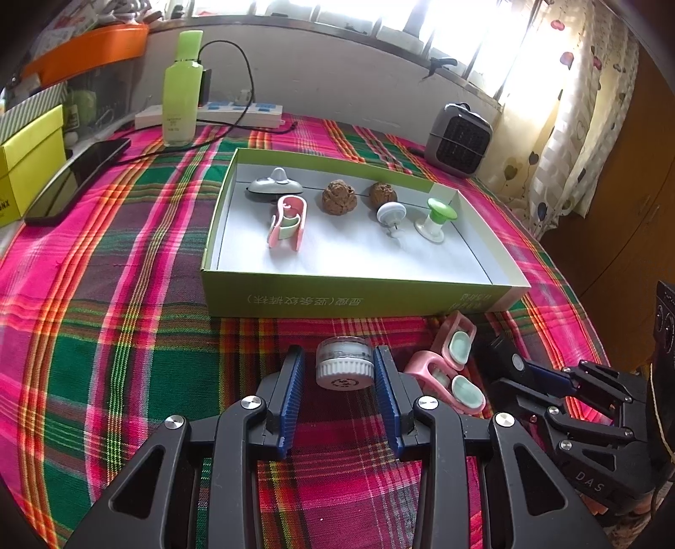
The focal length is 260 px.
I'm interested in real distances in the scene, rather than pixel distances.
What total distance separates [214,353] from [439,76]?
728mm

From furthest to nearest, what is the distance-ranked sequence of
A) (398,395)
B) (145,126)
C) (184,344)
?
(145,126)
(184,344)
(398,395)

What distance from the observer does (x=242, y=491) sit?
4.4 centimetres

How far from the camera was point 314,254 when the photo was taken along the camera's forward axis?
0.588 ft

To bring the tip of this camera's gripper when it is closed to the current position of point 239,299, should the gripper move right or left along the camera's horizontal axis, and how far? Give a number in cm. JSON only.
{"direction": "left", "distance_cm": 4.6}

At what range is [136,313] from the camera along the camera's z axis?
0.11 metres

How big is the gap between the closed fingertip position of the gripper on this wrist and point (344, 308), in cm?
2.5

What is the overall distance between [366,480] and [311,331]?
0.274 feet

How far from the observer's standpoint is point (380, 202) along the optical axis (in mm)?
227

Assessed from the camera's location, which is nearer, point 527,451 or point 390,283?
point 527,451

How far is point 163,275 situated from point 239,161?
12.2 cm

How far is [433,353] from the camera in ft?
0.42

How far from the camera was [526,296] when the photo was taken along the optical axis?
234 mm

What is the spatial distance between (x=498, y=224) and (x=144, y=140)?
21.35 inches

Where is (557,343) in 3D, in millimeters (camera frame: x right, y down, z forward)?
(236, 60, 200)

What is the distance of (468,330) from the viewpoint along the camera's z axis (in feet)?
0.49

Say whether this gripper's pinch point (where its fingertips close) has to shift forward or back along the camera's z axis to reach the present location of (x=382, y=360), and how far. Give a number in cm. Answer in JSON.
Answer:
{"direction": "back", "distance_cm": 2.4}

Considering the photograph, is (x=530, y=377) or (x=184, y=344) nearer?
(x=184, y=344)

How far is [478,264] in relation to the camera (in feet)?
0.78

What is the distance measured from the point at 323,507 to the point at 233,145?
13.67 inches

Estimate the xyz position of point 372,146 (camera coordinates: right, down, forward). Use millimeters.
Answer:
(60, -240, 396)

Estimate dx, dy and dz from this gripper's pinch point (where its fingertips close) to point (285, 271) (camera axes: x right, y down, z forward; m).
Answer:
(-0.032, -0.044, 0.030)

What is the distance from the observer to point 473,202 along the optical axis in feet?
1.21

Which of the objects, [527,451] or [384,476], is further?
[384,476]

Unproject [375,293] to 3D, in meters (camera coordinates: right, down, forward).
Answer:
(0.020, 0.003, 0.135)

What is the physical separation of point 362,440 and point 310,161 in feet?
0.70

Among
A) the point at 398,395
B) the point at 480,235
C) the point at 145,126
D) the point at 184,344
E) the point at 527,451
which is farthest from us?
the point at 145,126
